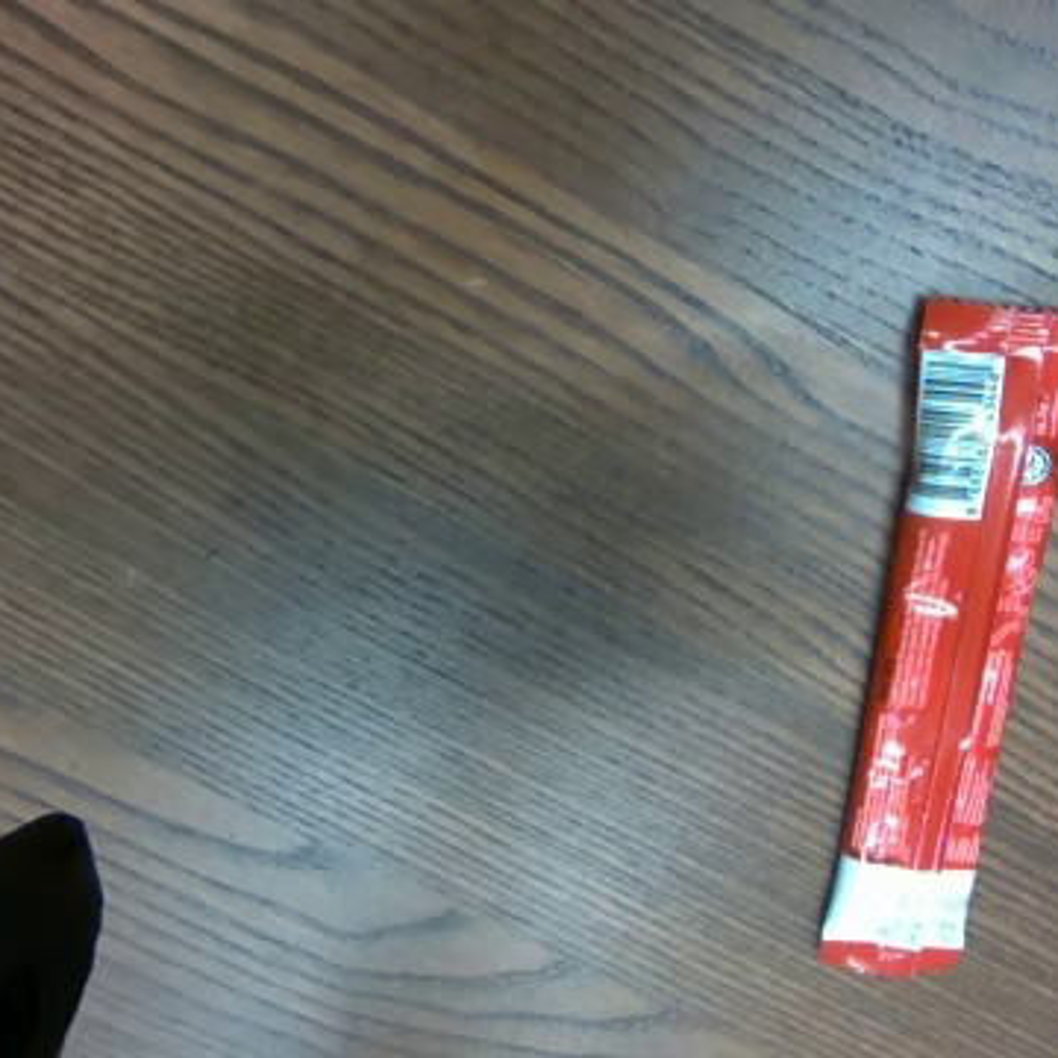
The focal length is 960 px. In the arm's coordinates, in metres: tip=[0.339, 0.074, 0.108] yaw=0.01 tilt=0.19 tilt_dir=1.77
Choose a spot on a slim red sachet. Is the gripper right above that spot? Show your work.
Slim red sachet: at (1009, 357)
Spot straight below the gripper: (602, 542)
Gap right in the image ≈ 0.079 m
Gap up in the image ≈ 0.041 m
Image right, in the arm's axes = (cos(yaw), sin(yaw)) = (cos(0.01), sin(0.01)) = (1.000, 0.010)
Image up, in the arm's axes = (-sin(yaw), cos(yaw)) = (-0.010, 1.000)
Move = gap right × image right + gap up × image up = 0.079 × (1.000, 0.010) + 0.041 × (-0.010, 1.000) = (0.079, 0.042) m
New position = tip + move = (0.339, 0.074) + (0.079, 0.042) = (0.418, 0.116) m
Distance to move = √(0.079² + 0.042²) = 0.089 m
Lined up (within 0.02 m)? 0.089 ≥ 0.02, so no
